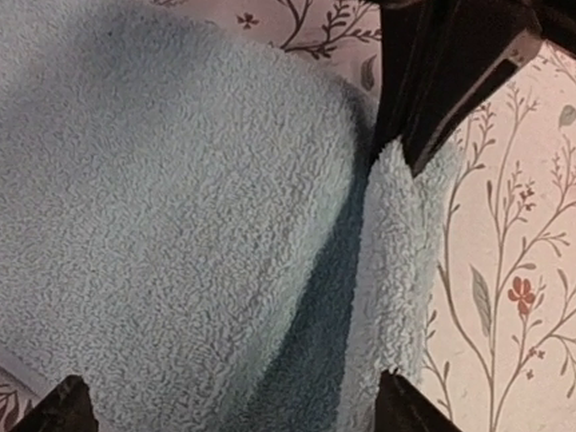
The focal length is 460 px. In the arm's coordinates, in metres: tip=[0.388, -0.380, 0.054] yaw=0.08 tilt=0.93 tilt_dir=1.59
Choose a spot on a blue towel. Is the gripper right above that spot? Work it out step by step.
Blue towel: at (118, 193)
Where the gripper would land: (226, 398)
Error right in the picture ~ -0.039 m
Error up in the picture ~ 0.067 m
Picture right, in the arm's axes = (cos(yaw), sin(yaw)) = (cos(0.08), sin(0.08)) = (0.997, 0.080)
Picture up, in the arm's axes = (-sin(yaw), cos(yaw)) = (-0.080, 0.997)
Move = error right * picture right + error up * picture up = -0.039 * (0.997, 0.080) + 0.067 * (-0.080, 0.997) = (-0.044, 0.064) m
New position = tip + move = (0.388, -0.380) + (-0.044, 0.064) = (0.344, -0.316) m
Distance to move = sqrt((-0.044)**2 + 0.064**2) = 0.078 m
Lined up (within 0.02 m)? 0.078 >= 0.02, so no
